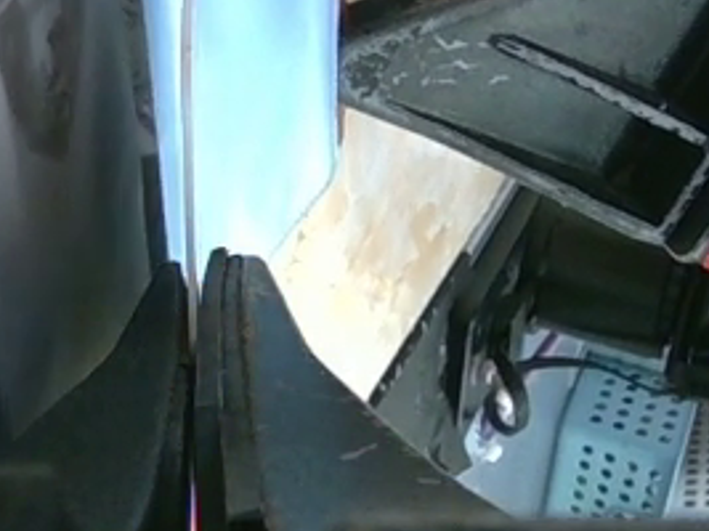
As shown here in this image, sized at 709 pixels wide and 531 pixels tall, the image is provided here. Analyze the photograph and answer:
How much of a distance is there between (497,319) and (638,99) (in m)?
0.241

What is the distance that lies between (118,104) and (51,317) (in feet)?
0.096

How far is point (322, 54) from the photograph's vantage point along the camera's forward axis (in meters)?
0.206

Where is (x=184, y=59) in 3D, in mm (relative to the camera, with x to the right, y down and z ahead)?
(-24, -29, 157)

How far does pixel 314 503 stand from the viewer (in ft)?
0.259

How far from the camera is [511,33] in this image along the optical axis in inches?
9.04

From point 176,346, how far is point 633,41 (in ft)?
0.498

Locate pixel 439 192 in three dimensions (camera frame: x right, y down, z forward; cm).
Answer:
(2.7, -2.5, 38.4)

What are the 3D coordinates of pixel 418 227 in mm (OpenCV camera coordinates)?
(19, -13, 372)

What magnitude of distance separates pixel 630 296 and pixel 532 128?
26.2 centimetres

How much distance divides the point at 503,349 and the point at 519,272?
0.037 m

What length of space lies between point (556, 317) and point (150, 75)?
0.377 m

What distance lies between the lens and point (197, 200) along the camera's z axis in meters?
0.172

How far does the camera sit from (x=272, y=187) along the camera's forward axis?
0.202 meters

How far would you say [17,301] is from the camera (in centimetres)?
12.7

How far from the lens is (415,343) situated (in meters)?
0.405

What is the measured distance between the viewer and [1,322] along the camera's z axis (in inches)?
4.86

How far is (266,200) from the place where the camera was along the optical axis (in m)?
0.202
